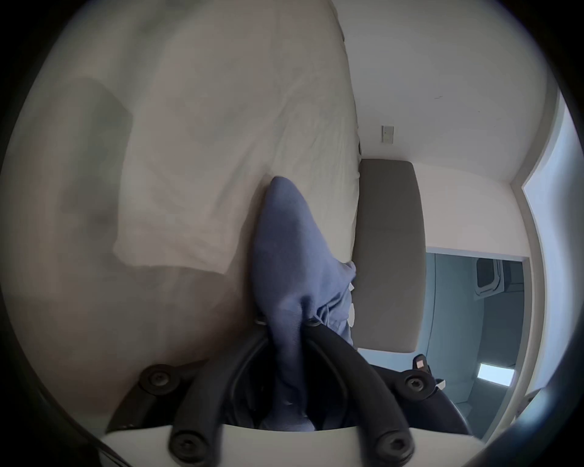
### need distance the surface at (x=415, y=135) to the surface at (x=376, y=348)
158 cm.

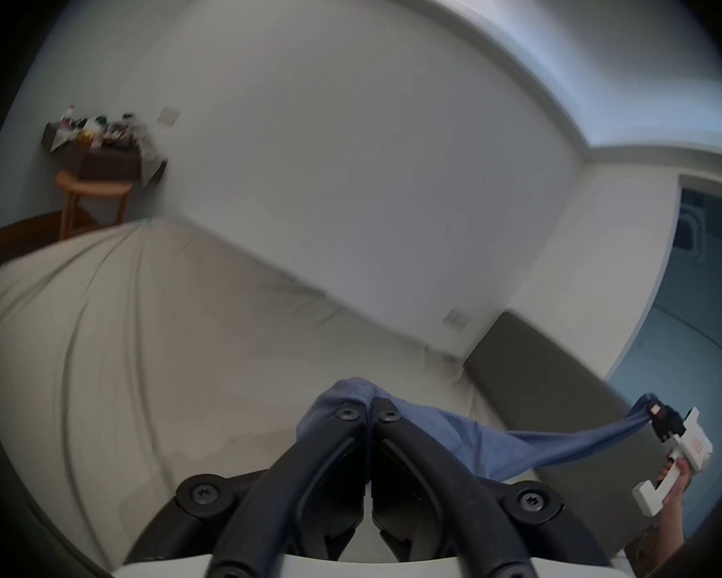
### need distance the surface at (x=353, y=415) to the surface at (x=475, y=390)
135 cm.

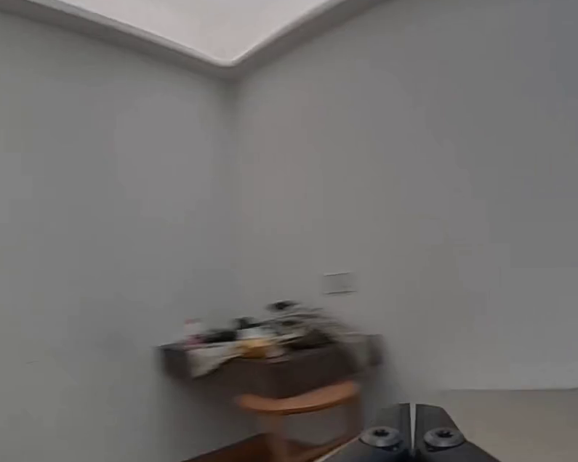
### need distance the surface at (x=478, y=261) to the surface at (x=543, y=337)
39 cm.

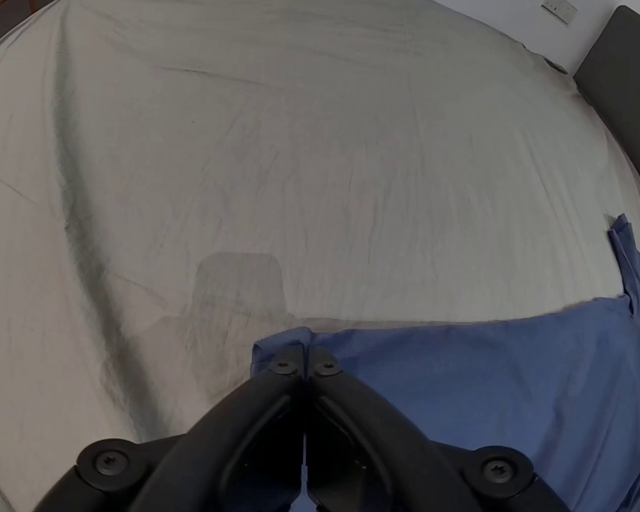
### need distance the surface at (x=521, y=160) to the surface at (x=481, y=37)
61 cm.

